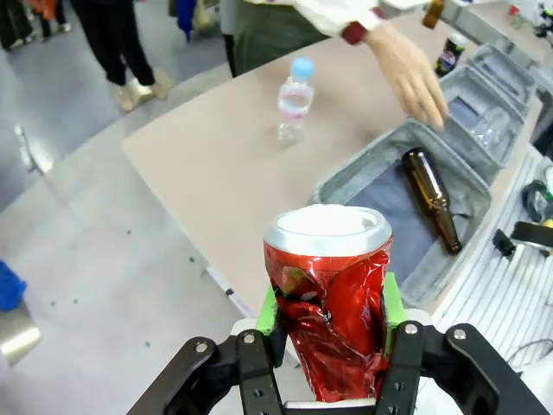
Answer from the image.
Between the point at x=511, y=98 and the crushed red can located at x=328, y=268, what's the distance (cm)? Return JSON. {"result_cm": 87.3}
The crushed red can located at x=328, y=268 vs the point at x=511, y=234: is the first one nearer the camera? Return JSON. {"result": true}
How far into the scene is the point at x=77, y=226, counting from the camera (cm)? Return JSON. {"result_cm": 140.4}
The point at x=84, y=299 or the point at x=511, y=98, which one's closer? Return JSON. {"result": "point at x=511, y=98"}
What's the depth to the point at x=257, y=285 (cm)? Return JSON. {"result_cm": 44.3}
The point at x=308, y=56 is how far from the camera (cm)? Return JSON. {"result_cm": 70.8}
